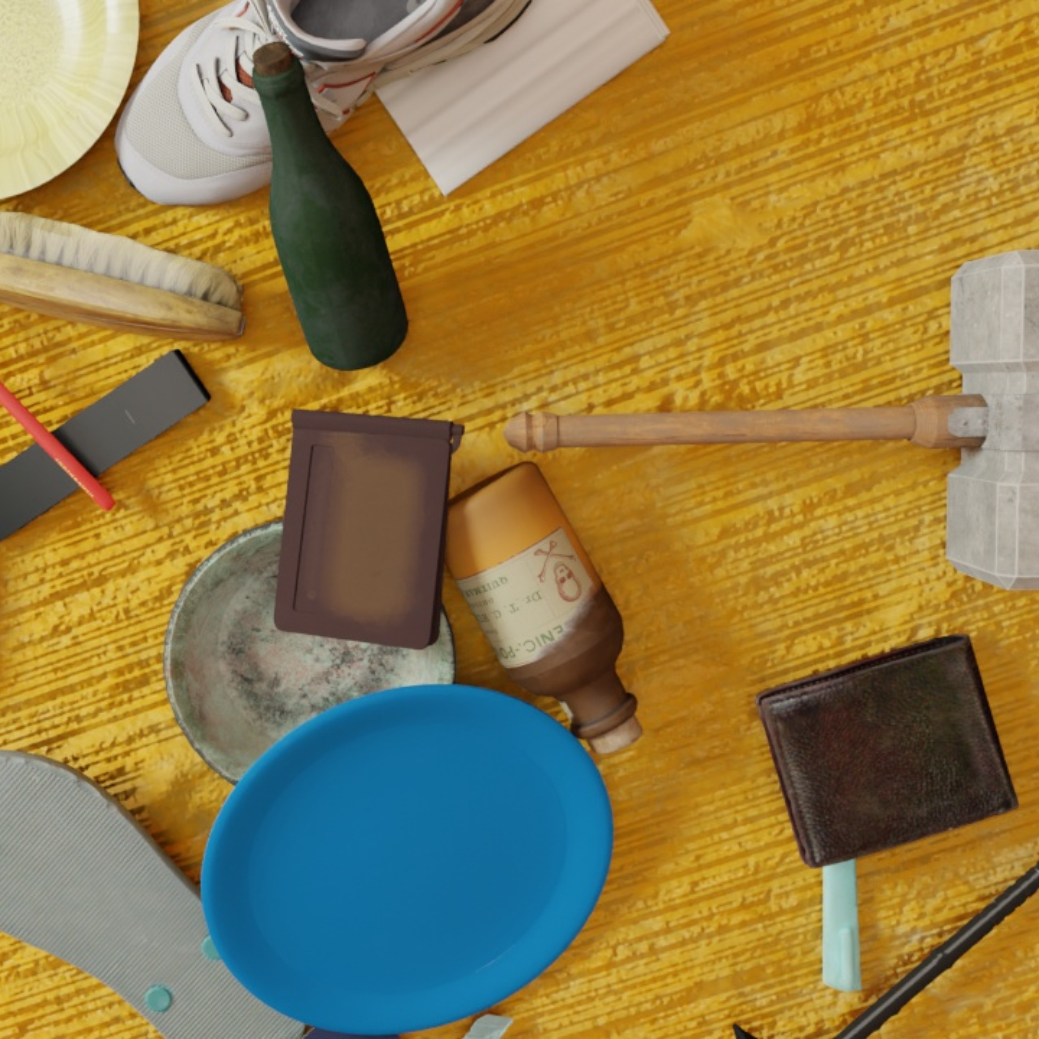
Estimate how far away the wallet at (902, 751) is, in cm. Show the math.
Opposite edges: (779, 782), (993, 719)
Physical size ~ 12.0 cm
Apparent size = sqrt((993 - 779)**2 + (782 - 719)**2) = 223 px
Focal length ~ 1320 px
Depth = focal length * physical size / apparent size = 1320 * 12.0 / 223 = 71.0 cm
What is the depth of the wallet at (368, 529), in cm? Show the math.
Opposite edges: (378, 415), (357, 641)
Physical size ~ 11.6 cm
Apparent size = sqrt((378 - 357)**2 + (641 - 415)**2) = 227 px
Depth = focal length * physical size / apparent size = 1320 * 11.6 / 227 = 67.5 cm
